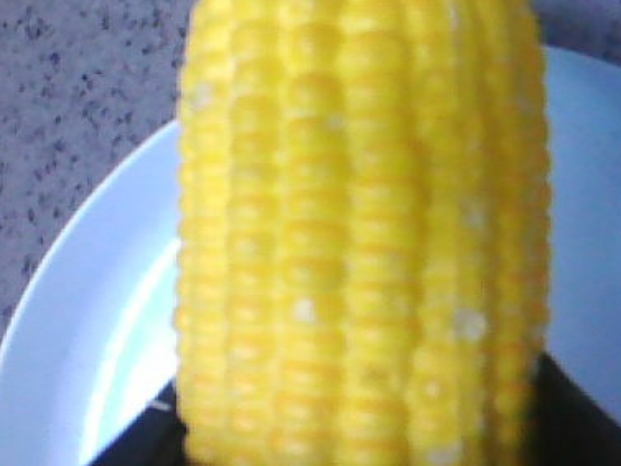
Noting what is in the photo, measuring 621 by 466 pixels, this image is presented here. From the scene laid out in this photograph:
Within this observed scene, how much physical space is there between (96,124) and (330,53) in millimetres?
119

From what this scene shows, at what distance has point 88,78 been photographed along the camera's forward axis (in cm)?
19.9

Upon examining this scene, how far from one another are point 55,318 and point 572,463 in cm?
12.1

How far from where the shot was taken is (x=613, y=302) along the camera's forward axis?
0.164 metres

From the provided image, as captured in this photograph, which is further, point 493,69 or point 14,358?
point 14,358

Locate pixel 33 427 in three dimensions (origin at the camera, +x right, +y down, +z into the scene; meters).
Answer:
(-0.059, 0.041, 0.178)

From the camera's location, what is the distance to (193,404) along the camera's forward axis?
0.096m

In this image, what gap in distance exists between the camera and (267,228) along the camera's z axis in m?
0.091

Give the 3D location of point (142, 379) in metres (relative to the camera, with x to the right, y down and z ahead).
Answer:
(-0.037, 0.032, 0.182)

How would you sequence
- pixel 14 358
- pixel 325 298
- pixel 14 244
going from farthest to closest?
pixel 14 244 > pixel 14 358 > pixel 325 298

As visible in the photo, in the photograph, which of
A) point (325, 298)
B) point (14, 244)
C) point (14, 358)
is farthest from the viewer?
point (14, 244)

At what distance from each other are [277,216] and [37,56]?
135mm

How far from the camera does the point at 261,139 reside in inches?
3.64

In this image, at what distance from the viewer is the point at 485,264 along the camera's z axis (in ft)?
0.304

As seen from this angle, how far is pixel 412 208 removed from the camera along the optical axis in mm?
89

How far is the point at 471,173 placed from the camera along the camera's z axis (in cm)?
9.3

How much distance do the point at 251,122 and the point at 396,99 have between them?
1.7cm

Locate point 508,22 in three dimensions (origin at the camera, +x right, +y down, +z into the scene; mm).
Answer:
(25, -27, 100)

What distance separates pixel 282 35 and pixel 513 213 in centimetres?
3.5

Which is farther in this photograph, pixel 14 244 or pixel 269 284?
pixel 14 244

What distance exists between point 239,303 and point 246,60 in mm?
28

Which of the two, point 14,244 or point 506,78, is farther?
point 14,244

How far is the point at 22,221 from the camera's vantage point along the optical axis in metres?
0.199
